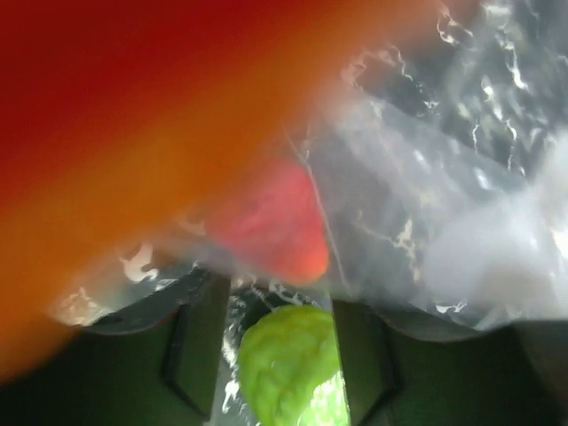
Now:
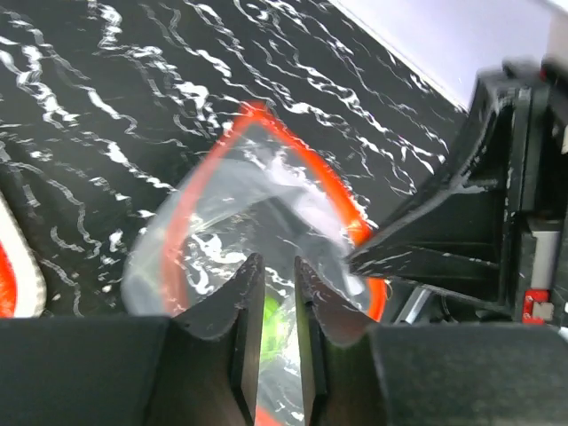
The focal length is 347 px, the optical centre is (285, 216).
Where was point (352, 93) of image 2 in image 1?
[504, 1]
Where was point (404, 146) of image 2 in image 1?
[537, 127]
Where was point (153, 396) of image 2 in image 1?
on the gripper
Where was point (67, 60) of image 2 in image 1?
out of view
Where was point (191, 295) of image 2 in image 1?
[109, 277]
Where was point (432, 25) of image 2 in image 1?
out of view
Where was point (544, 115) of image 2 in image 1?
moved
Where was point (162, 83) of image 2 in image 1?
out of view
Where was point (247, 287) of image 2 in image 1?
on the gripper
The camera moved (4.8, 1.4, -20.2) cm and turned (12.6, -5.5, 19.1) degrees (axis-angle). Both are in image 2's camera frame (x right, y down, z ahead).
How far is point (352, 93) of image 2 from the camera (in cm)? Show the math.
Same point in image 1: (504, 1)
Lens distortion: small
Corrected for the turn = (504, 1) rotated by (-12.6, 5.5, -19.1) degrees = (455, 28)
Shift in x = 455 − 352 = 103 px
Pixels from centre = 455 − 285 = 170 px
Depth = (focal length × move right − pixels from centre × move ahead) / shift = (347 × 4.8 − 170 × (-20.2)) / 103 = (1665.6 − (-3434)) / 103 = 5099.6 / 103 = 49.5 cm
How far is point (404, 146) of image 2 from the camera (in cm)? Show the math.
Same point in image 1: (537, 127)
Lens distortion: small
Corrected for the turn = (537, 127) rotated by (-12.6, 5.5, -19.1) degrees = (542, 117)
Shift in x = 542 − 404 = 138 px
Pixels from centre = 542 − 285 = 257 px
Depth = (focal length × move right − pixels from centre × move ahead) / shift = (347 × 4.8 − 257 × (-20.2)) / 138 = (1665.6 − (-5191.4)) / 138 = 6857 / 138 = 49.7 cm
